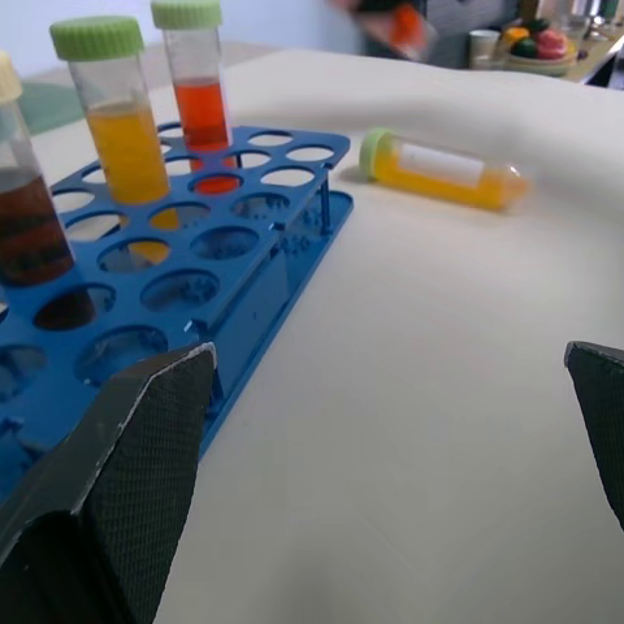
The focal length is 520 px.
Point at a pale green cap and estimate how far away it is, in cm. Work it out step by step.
Location: (103, 38)
Edges: (54, 44), (139, 33)
Apparent size = √((139 − 54)² + (44 − 33)²) = 86 px
Real size ≈ 3.3 cm
Depth = focal length × real size / apparent size = 520 × 3.3 / 86 = 20.0 cm
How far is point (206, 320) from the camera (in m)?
0.172
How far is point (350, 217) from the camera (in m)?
0.322
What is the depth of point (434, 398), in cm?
20.0
